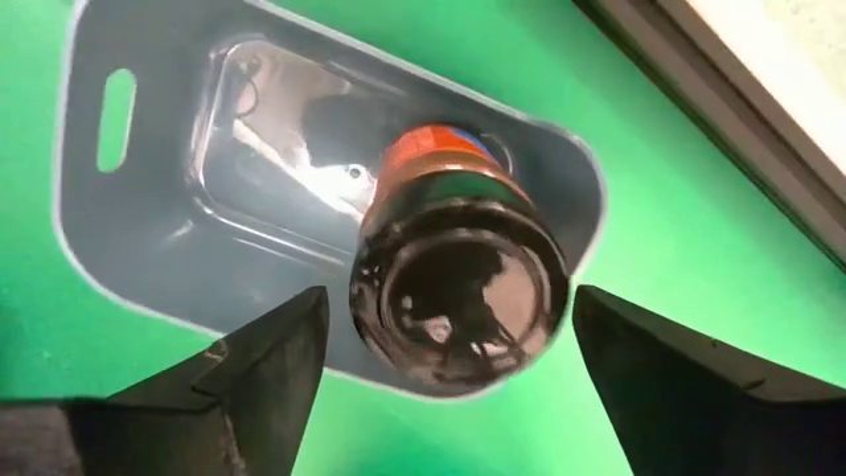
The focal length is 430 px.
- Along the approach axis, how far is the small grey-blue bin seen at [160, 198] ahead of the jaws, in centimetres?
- Approximately 5.9 cm.
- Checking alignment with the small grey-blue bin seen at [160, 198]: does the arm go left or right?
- That's left.
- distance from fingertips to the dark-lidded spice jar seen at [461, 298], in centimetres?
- Estimated at 2.8 cm.
